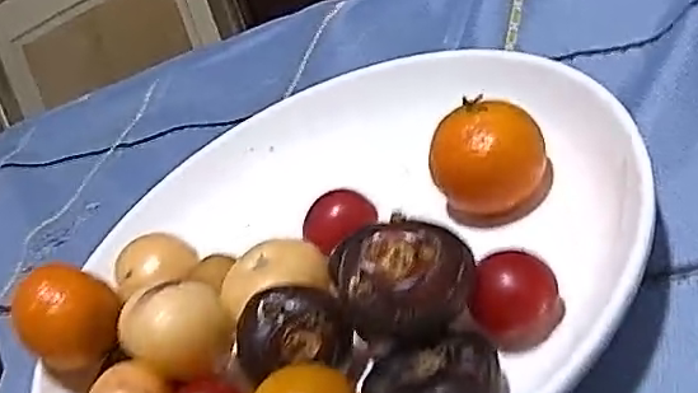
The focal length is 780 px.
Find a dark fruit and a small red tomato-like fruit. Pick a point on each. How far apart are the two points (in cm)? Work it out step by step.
Dark fruit: at (398, 276), depth ≈ 23.2 cm
Small red tomato-like fruit: at (518, 304), depth ≈ 23.9 cm
Difference in the image plane ≈ 3.8 cm
Depth difference = 23.9 − 23.2 = 0.7 cm
Total distance = √(difference in the image plane² + depth difference²) = √(3.8² + 0.7²) = 3.9 cm
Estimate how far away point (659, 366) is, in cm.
23.2
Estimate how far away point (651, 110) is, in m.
0.312
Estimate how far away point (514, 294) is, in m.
0.239
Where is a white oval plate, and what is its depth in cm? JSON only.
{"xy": [362, 126], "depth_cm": 37.6}
